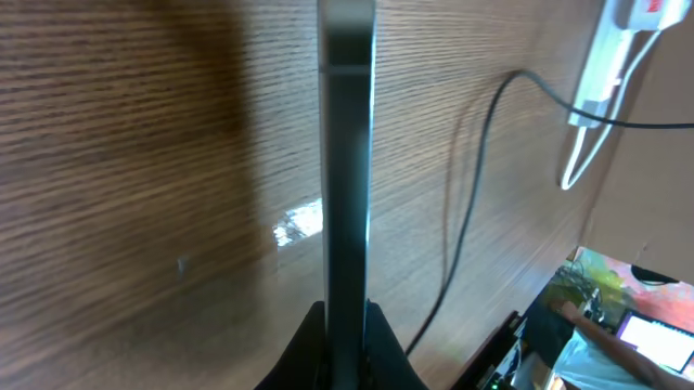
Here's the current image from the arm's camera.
Q: When you look at this photo, can you tell me which of the two, the spot at pixel column 127, row 226 or the socket at column 635, row 16, is positioned farther away from the camera that took it?
A: The socket at column 635, row 16.
Q: For the log: distance between the socket at column 635, row 16 and the phone at column 347, row 163, in cm?
A: 40.5 cm.
Q: Estimate how far from the lens the spot at pixel column 513, row 342 is. Report lengths in cm.
A: 52.5 cm.
Q: For the log: distance between the spot at pixel column 303, row 316 and the spot at pixel column 155, row 306, in cm?
A: 7.8 cm.
Q: Judge whether the phone at column 347, row 163 lies more than 2.6 cm away from the camera. (yes/no)
A: Yes.
Q: Give me the range from the camera to the spot at pixel column 59, row 39. Report lengths in cm.
A: 8.0 cm.
Q: As seen in the photo, which lies farther from the camera: the spot at pixel column 462, row 366 or the spot at pixel column 155, row 306?
A: The spot at pixel column 462, row 366.
Q: which of the spot at pixel column 303, row 316 and the spot at pixel column 217, row 239 does the camera see from farther away
A: The spot at pixel column 303, row 316.
